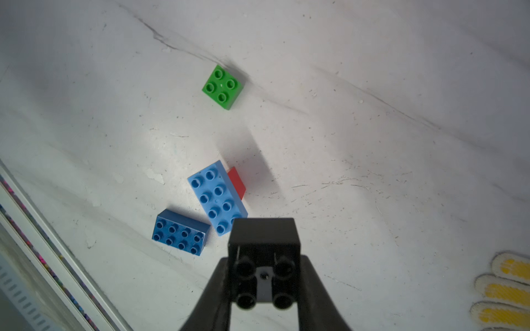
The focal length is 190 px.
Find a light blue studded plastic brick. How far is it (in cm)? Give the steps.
Pixel: (214, 198)
Endpoints: (202, 207), (235, 189)
Apparent size = √((235 - 202)² + (207 - 189)²) = 38 px
Real size ≈ 3.6 cm
Distance from the camera = focal length · real size / apparent size = 190 · 3.6 / 38 = 18.0 cm
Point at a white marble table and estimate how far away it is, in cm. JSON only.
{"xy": [373, 143], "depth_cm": 22.2}
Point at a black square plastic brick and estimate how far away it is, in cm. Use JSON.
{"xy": [263, 232], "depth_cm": 8.5}
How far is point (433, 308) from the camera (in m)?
0.252
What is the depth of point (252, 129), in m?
0.226
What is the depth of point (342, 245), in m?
0.244
